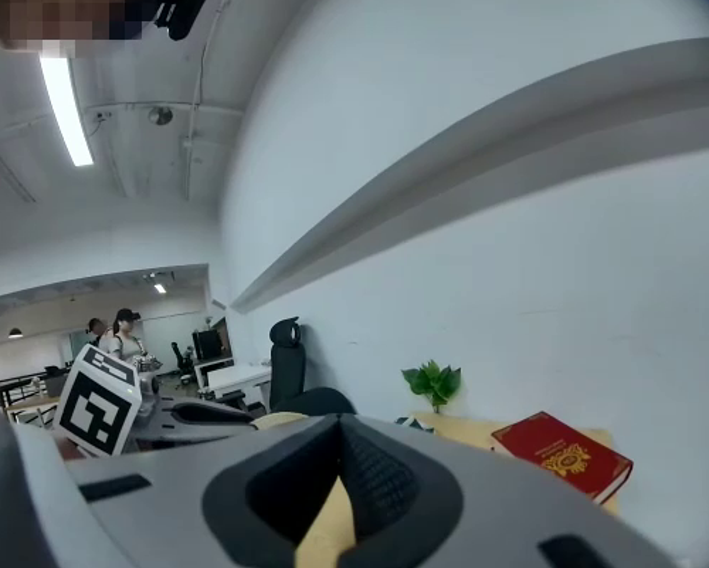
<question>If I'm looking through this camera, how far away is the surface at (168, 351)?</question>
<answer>It's roughly 3941 mm from the lens.</answer>
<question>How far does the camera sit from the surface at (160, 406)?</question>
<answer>Around 151 mm.</answer>
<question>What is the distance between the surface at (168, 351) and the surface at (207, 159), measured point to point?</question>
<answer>About 4541 mm, straight-line.</answer>
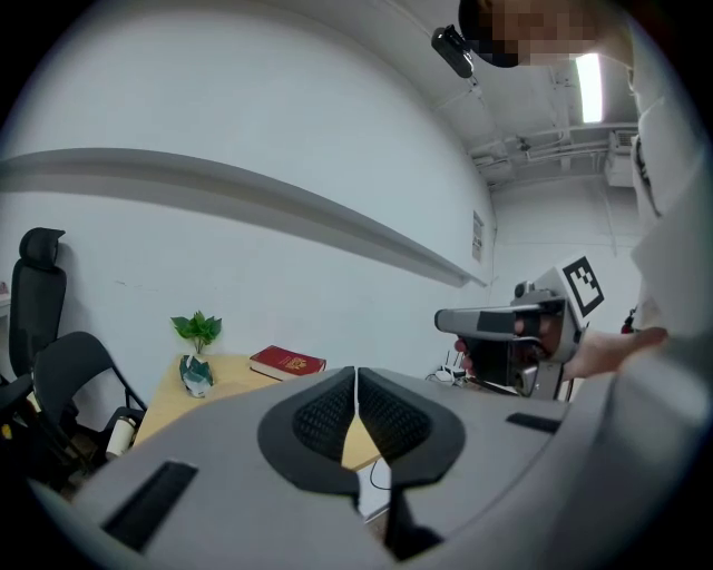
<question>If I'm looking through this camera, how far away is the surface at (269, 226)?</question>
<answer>It's roughly 695 mm from the lens.</answer>
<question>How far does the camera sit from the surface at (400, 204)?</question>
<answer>Around 931 mm.</answer>
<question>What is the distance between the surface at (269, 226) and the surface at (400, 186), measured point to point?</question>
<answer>About 783 mm, straight-line.</answer>
